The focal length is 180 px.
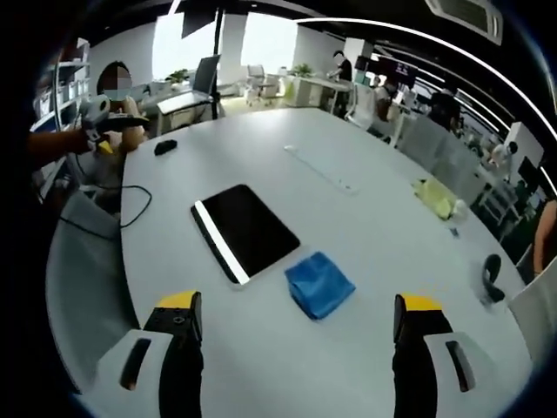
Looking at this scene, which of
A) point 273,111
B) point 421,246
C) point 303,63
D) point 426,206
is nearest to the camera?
point 421,246

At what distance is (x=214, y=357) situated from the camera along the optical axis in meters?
0.19

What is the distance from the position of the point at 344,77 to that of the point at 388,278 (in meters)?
5.12

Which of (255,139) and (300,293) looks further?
(255,139)

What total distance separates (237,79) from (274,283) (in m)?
5.30

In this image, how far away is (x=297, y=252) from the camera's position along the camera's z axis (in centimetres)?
34.9

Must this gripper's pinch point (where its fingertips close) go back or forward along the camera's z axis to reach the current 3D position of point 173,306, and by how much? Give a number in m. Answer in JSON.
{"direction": "back", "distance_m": 0.047}

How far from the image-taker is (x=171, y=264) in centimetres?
28.7

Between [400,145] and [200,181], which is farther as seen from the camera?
[400,145]

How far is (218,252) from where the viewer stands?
31.9cm

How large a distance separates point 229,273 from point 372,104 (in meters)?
2.16

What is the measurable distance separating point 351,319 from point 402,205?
40.6 cm

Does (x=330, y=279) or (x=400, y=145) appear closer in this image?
(x=330, y=279)

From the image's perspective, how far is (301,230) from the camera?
390mm

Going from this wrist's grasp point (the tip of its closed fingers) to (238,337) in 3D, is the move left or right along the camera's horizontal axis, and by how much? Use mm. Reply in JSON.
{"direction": "left", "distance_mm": 90}

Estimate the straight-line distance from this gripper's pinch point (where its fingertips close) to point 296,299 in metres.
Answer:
0.18

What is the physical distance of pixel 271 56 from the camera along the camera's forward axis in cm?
375.9

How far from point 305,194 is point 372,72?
3.98m

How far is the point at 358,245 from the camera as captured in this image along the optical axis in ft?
1.25

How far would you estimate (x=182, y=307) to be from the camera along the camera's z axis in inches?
3.18

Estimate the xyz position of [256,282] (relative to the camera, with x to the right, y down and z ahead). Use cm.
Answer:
(-5.7, 12.0, 29.6)

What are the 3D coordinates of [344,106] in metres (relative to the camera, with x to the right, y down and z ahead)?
(1.353, -2.622, 3.879)

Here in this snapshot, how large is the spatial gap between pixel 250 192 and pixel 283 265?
20.3 centimetres

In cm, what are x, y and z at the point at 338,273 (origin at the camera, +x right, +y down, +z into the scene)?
(8.9, 11.0, 31.2)

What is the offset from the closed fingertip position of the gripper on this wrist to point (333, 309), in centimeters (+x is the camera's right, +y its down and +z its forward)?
(6.3, 10.8, 14.5)

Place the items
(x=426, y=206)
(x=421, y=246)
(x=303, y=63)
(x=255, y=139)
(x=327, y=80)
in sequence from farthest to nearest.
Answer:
(x=303, y=63)
(x=327, y=80)
(x=255, y=139)
(x=426, y=206)
(x=421, y=246)

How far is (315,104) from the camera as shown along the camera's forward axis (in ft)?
13.29
